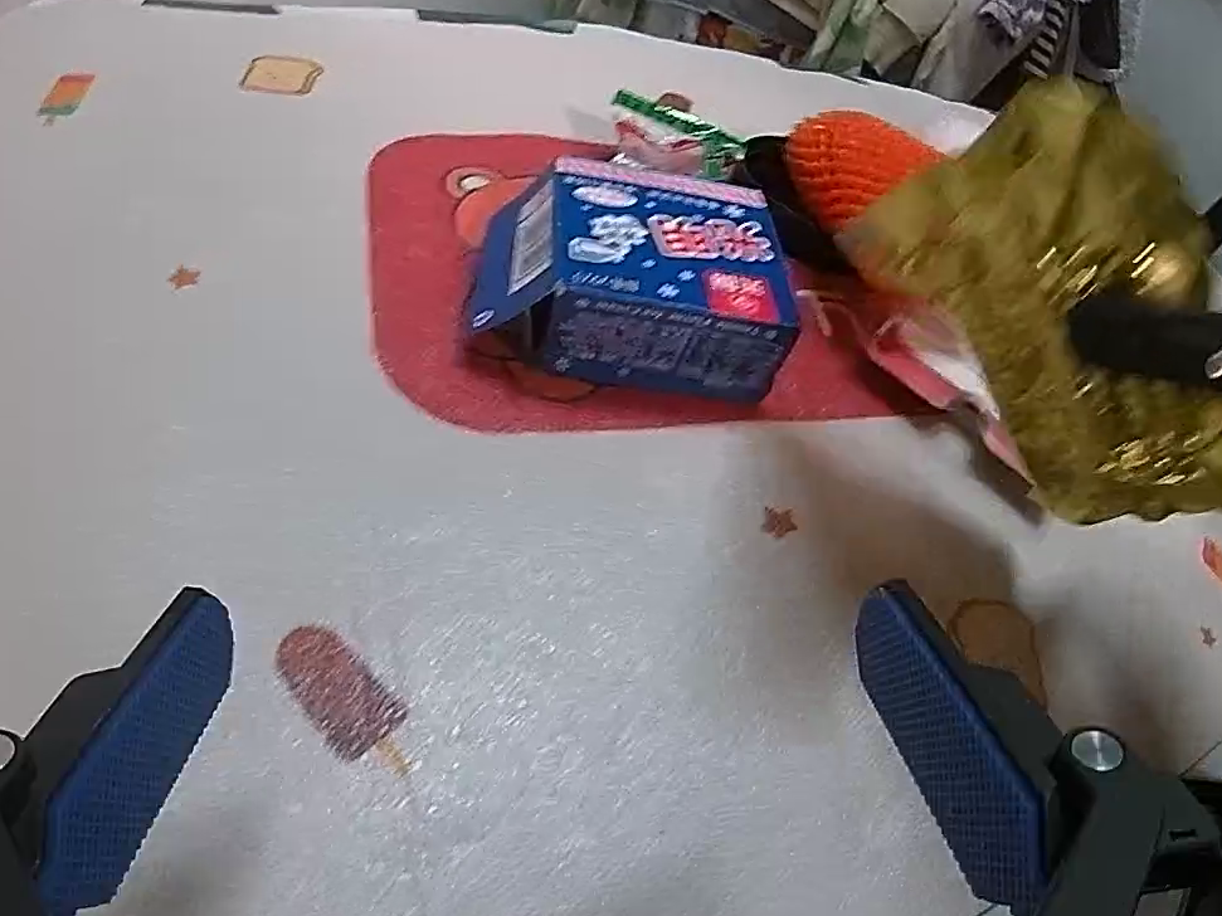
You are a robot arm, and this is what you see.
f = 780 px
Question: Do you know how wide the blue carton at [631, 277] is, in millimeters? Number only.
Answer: 113

